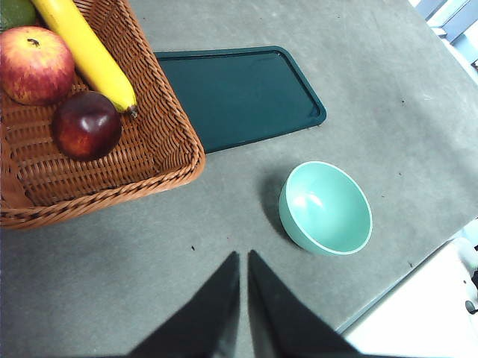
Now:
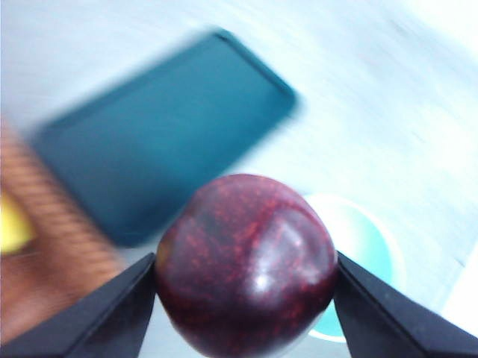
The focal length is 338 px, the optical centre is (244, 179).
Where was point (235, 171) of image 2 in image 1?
[273, 142]
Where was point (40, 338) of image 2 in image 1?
on the gripper
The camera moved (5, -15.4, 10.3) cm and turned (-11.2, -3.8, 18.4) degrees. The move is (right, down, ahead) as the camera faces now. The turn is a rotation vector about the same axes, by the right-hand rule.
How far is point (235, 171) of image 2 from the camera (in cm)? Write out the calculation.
In image 1: (273, 142)
Lens distortion: small
Corrected for the turn = (273, 142) rotated by (11.2, 3.8, -18.4) degrees = (272, 62)
Shift in y = 62 - 171 = -109 px
Pixels from centre = 62 - 179 = -117 px
Depth = (focal length * move down - pixels from centre * move ahead) / shift = (338 * (-15.4) - (-117) * 10.3) / (-109) = (-5205.2 - (-1205.1)) / (-109) = -4000.1 / (-109) = 36.7 cm
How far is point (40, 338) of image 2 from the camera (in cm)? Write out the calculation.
In image 1: it moves with the camera, so can't triangulate
Depth by eye ~ 7.3 cm
